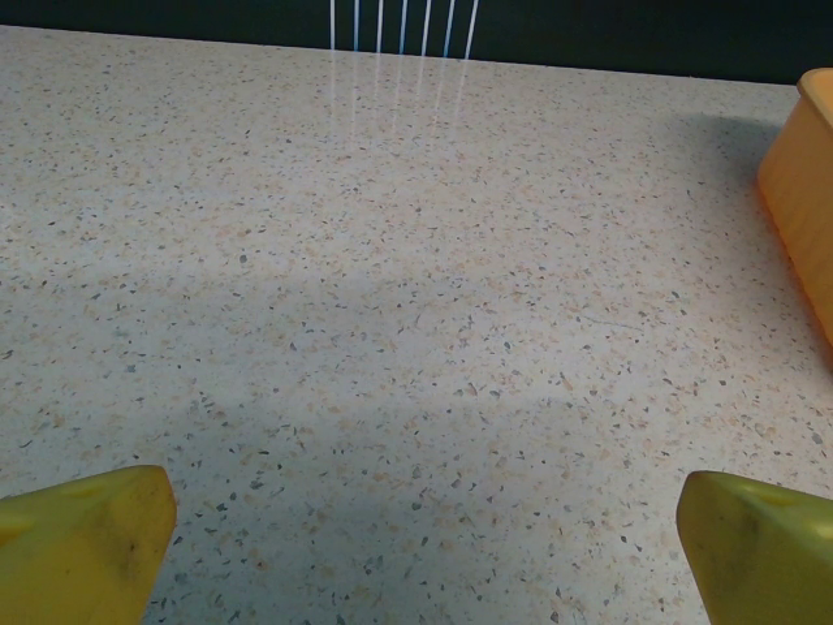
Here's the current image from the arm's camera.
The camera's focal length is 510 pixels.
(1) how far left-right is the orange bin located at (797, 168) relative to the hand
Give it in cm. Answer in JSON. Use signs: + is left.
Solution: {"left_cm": -20.7}
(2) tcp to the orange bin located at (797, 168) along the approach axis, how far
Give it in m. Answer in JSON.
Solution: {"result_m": 0.221}
